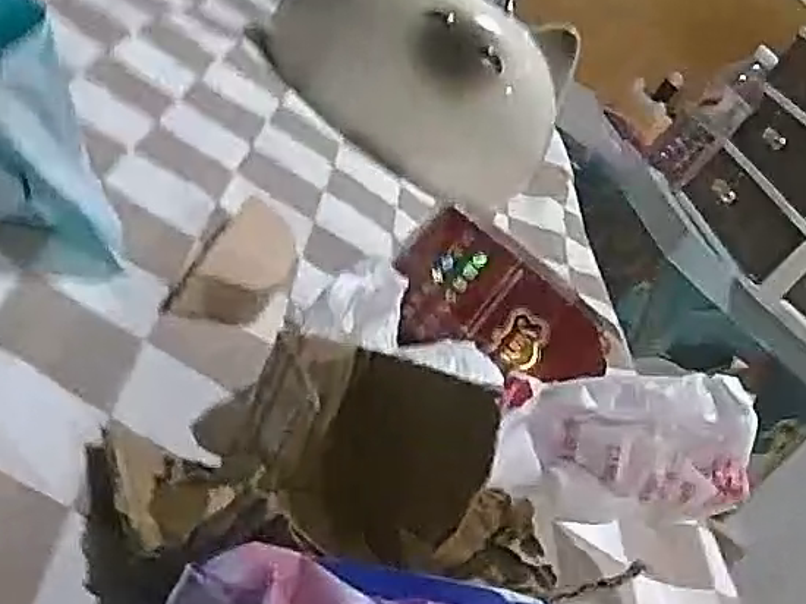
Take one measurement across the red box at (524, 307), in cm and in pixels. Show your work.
True size ~ 8.9 cm
Edge pixels: (398, 265), (620, 340)
Size in the image = sqrt((620 - 398)**2 + (340 - 265)**2) = 234 px
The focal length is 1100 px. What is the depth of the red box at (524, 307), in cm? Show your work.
Distance = focal length * true size / size in the image = 1100 * 8.9 / 234 = 41.8 cm
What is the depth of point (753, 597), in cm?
122.3
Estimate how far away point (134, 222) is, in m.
0.357
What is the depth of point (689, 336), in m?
1.195
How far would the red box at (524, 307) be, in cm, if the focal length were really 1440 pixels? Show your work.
Distance = focal length * true size / size in the image = 1440 * 8.9 / 234 = 54.8 cm
